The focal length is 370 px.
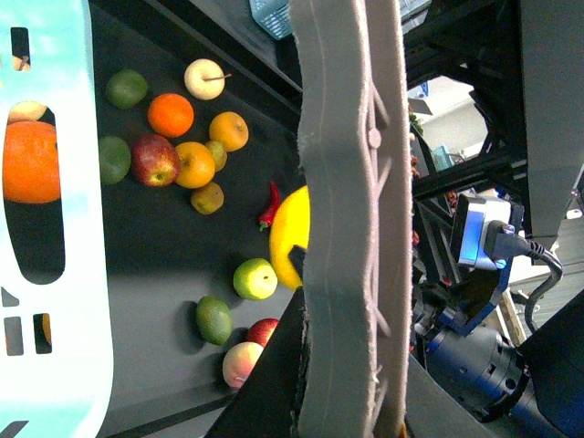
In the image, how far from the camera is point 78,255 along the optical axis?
0.202 metres

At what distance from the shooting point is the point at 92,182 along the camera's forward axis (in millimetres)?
199

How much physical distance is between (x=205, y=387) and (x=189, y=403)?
1.46 inches

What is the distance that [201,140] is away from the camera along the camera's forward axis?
2.436 ft

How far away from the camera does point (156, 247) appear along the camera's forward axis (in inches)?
22.67

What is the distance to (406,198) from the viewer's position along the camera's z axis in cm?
6.1

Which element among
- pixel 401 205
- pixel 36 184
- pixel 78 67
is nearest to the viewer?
pixel 401 205

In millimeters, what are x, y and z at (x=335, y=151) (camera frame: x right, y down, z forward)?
(7, -12, 60)

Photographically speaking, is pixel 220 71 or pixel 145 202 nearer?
pixel 145 202

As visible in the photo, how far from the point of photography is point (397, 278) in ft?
0.203

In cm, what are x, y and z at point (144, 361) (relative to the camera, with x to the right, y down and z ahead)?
(-20.4, 19.3, 50.2)

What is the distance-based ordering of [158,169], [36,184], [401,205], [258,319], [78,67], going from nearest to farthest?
[401,205], [78,67], [36,184], [158,169], [258,319]

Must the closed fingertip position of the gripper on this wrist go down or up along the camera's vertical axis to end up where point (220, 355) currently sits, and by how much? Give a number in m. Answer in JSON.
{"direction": "down", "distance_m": 0.204}

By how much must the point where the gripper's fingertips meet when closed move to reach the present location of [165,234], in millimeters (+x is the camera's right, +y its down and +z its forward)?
(-217, -1, 497)

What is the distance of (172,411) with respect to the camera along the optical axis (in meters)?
0.512

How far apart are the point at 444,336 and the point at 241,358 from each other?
0.409 meters

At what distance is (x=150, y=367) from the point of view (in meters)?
0.506

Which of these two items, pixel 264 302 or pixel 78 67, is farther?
pixel 264 302

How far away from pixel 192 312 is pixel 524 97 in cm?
58.9

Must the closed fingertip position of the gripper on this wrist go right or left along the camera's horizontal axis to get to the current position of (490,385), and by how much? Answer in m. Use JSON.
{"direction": "right", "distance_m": 0.120}

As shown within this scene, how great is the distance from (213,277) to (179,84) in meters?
0.400

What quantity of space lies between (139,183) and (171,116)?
0.132m

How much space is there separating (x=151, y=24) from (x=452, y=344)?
0.728 meters

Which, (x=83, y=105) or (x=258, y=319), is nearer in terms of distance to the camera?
(x=83, y=105)

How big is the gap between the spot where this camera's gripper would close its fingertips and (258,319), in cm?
64.4

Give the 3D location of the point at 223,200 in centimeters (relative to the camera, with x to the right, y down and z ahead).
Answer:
(-13.1, -4.3, 69.6)

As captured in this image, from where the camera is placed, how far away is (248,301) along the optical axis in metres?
0.714
